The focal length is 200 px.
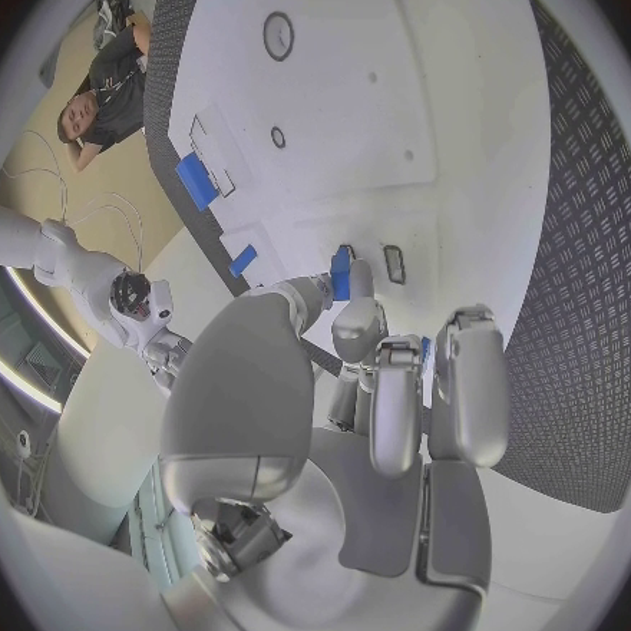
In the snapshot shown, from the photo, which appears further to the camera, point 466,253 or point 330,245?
point 330,245

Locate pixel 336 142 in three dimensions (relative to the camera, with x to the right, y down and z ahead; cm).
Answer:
(1.0, -7.0, 8.3)

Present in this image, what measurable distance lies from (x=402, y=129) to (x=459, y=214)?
40 mm

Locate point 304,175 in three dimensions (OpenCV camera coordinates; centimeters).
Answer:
(-0.7, -7.1, 11.1)

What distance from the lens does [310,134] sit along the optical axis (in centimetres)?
8.8

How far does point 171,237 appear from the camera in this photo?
1.151 m

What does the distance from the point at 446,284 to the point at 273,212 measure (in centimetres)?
15.2

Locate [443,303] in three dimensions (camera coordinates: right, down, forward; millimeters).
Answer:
(82, -7, 107)

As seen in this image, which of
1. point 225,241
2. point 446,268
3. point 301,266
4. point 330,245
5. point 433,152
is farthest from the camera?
point 225,241

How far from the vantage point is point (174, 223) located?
1132 millimetres

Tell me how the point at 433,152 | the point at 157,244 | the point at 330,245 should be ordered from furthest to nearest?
the point at 157,244 > the point at 330,245 > the point at 433,152

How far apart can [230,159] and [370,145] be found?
12.7cm

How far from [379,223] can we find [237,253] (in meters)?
0.247

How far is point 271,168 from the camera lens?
12.9cm

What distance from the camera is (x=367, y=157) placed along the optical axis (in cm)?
7.8

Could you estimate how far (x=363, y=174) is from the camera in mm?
86

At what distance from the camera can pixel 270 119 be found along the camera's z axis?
9.7 cm

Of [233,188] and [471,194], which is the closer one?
[471,194]

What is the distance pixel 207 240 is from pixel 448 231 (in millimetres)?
509

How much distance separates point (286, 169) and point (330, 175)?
0.038 m

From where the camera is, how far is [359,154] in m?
0.080

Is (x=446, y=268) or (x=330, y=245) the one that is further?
(x=330, y=245)

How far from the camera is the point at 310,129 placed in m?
0.086
